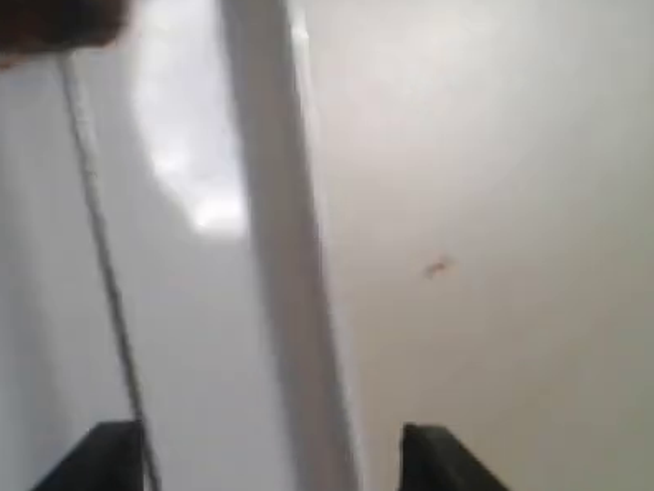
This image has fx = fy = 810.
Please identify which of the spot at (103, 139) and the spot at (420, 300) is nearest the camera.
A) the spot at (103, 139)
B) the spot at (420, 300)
A
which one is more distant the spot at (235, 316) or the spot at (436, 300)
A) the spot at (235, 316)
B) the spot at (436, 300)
B
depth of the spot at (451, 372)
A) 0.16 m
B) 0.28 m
B
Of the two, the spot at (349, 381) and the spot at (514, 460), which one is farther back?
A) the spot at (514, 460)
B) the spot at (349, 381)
A
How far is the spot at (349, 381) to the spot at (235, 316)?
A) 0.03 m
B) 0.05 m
B
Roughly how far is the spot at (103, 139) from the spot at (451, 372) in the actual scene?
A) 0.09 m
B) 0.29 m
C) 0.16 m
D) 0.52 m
C
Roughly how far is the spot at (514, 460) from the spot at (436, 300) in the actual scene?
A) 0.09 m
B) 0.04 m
A
